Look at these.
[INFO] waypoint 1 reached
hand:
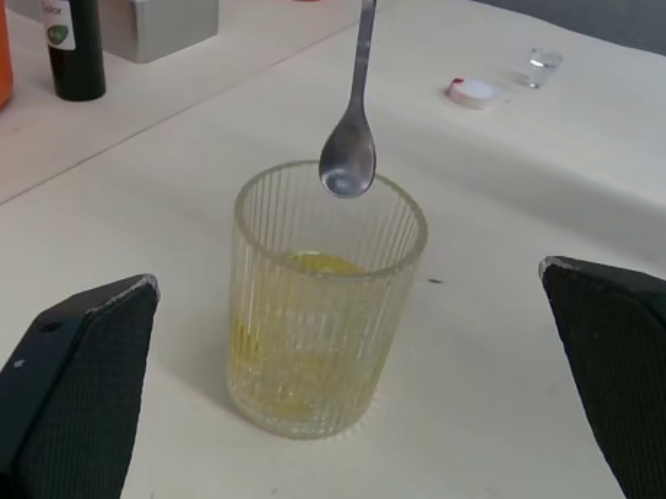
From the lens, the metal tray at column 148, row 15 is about forty-five centimetres away.
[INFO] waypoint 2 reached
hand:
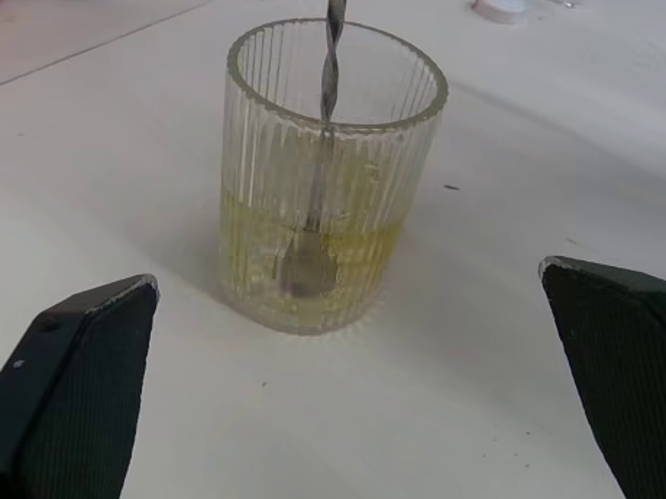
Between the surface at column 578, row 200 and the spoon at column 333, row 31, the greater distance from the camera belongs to the surface at column 578, row 200.
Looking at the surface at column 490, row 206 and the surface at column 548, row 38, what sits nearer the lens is the surface at column 490, row 206.
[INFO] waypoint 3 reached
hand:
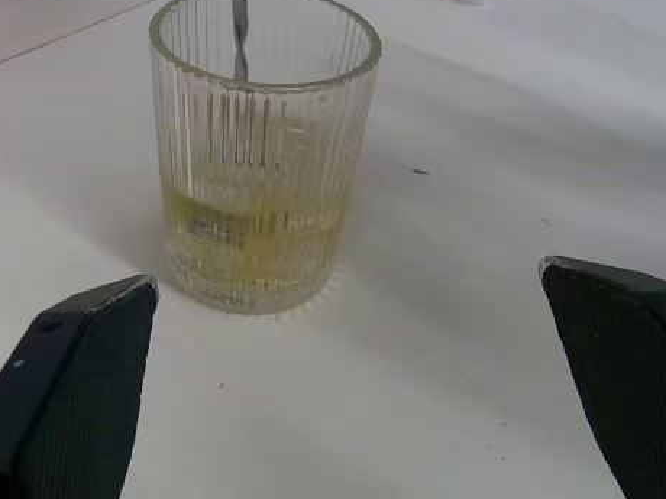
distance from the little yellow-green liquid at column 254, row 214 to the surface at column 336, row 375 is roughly six centimetres
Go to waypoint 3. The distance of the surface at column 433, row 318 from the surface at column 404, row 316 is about one centimetre.
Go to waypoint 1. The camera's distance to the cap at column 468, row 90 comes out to fifty centimetres.
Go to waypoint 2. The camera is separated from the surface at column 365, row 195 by eighteen centimetres.
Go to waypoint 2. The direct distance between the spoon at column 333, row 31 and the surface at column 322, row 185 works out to six centimetres.
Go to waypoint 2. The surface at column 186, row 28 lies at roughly thirty-eight centimetres from the camera.
